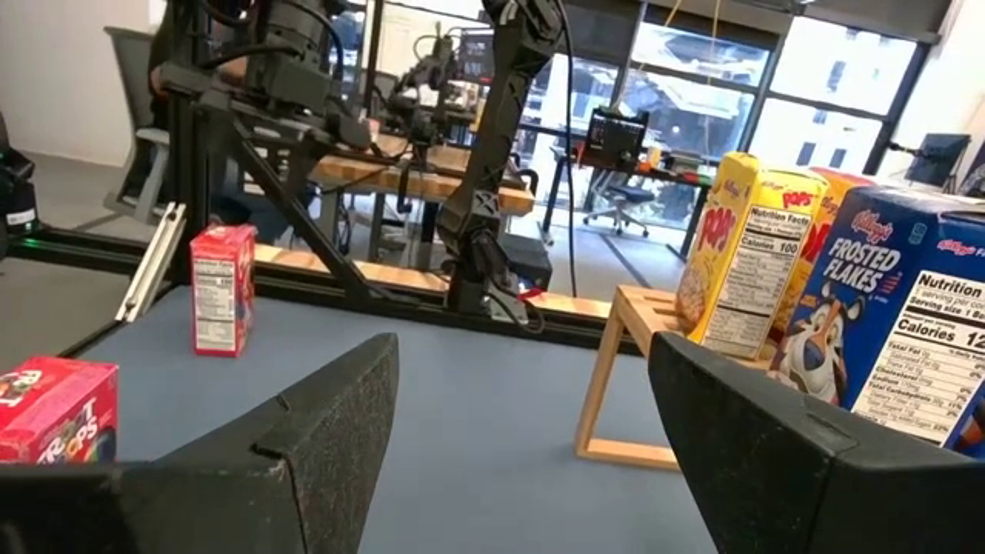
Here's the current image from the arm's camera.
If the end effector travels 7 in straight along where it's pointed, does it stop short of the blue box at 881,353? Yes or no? No.
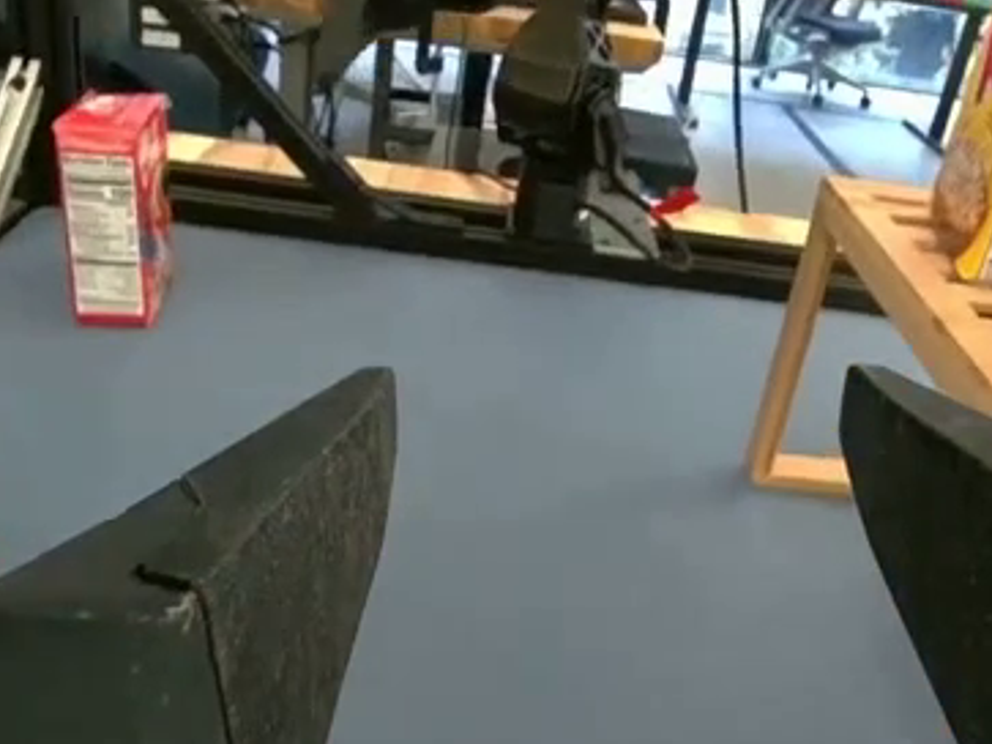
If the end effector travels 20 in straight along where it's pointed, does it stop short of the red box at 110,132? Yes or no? No.
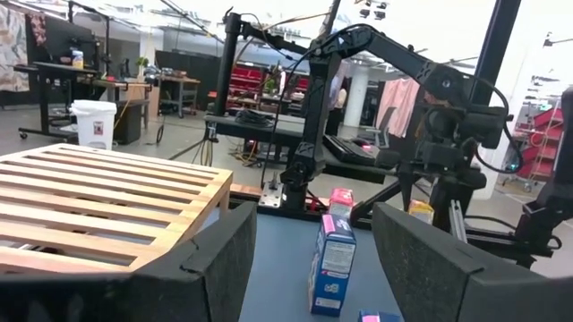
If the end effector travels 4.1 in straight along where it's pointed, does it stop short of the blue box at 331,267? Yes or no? Yes.
